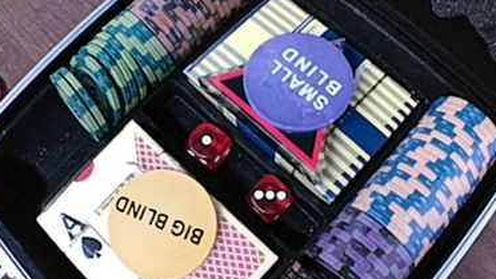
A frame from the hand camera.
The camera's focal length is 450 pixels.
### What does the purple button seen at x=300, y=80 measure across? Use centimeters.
4.6 centimeters

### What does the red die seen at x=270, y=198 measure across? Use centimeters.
1.7 centimeters

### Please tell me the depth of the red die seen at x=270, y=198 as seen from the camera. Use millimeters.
194 millimeters

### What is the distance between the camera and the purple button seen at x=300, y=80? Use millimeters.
187 millimeters

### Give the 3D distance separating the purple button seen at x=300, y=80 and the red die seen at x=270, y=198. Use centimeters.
5.2 centimeters

